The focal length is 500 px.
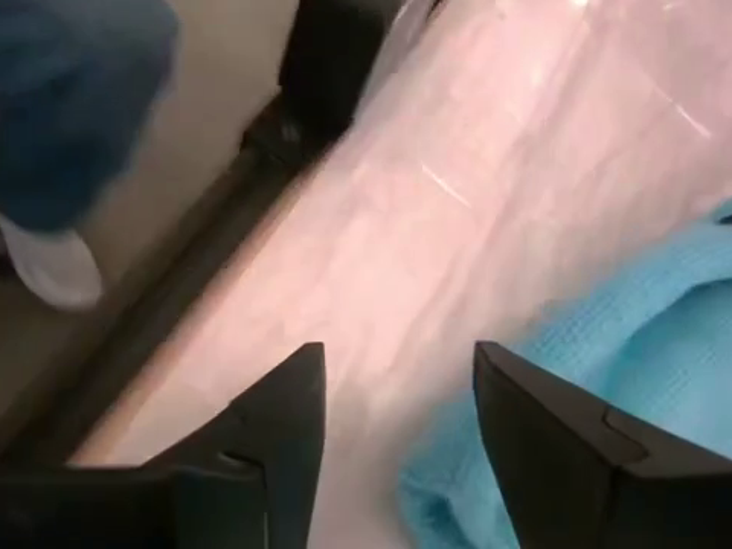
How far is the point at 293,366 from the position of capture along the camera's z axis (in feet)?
0.29

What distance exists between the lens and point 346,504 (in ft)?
0.42

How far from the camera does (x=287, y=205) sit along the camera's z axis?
148 millimetres

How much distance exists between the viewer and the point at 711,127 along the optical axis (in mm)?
256

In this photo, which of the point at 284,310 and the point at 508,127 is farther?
the point at 508,127

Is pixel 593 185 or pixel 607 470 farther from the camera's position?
pixel 593 185

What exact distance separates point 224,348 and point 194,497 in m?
0.09

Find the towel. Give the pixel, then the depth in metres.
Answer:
(668, 343), 0.183 metres

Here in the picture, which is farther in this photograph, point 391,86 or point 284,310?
point 391,86

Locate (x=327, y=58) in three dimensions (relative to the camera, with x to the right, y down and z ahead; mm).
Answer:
(-11, -61, 139)

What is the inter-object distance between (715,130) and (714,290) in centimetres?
10.4

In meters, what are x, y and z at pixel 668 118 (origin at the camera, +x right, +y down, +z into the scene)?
(0.148, -0.077, 0.243)

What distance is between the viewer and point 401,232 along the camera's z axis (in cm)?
16.2

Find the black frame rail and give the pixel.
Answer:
[191,214]

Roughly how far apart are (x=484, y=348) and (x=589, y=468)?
1.60 inches

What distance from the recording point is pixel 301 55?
0.471 feet

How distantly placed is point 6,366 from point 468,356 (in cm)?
56.6

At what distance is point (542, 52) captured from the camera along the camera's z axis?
21.9 centimetres

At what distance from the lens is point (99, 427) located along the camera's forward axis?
0.373 ft
